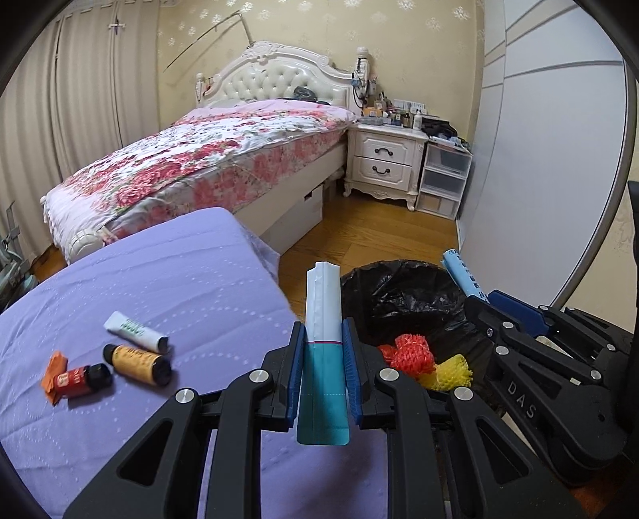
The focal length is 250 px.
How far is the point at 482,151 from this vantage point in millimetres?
1079

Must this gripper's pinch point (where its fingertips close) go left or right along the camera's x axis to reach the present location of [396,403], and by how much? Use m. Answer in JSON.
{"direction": "right", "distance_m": 0.022}

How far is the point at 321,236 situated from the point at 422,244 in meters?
0.598

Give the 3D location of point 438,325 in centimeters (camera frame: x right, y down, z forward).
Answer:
(17.4, 8.7, 33.3)

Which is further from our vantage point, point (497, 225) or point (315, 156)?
point (315, 156)

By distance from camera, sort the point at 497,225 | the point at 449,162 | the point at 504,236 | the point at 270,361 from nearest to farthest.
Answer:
the point at 270,361 < the point at 504,236 < the point at 497,225 < the point at 449,162

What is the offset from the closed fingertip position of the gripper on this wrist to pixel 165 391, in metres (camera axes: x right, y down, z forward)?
(-0.116, 0.056, 0.006)

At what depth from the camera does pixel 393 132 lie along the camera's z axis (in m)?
1.365

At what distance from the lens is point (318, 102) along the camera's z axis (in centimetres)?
158.8

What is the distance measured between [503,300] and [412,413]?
13.1 centimetres

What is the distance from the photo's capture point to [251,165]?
2.540 ft

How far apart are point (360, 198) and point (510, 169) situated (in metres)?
1.219

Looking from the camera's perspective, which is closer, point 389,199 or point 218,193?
point 218,193

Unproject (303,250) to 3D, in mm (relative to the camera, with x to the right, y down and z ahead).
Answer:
(-102, -92, 1296)

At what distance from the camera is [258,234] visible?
96.9 centimetres

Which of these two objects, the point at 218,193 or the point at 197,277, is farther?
the point at 218,193

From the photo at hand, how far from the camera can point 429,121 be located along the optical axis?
1388 mm

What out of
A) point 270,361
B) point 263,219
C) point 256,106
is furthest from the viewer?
point 256,106

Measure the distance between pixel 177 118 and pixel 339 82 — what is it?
2.187 metres

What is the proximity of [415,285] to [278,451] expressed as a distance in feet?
1.017

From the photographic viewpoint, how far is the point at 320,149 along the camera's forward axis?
4.015ft

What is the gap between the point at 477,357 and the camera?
281 mm

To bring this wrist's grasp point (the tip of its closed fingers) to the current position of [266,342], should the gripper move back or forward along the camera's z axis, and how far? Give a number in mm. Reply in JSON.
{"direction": "forward", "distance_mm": 44}

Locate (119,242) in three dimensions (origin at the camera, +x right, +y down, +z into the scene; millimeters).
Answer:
(-314, -39, 280)

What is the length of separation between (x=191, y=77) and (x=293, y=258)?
271.4 centimetres

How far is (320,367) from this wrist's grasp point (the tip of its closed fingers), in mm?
33

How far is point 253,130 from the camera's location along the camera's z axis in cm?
82.9
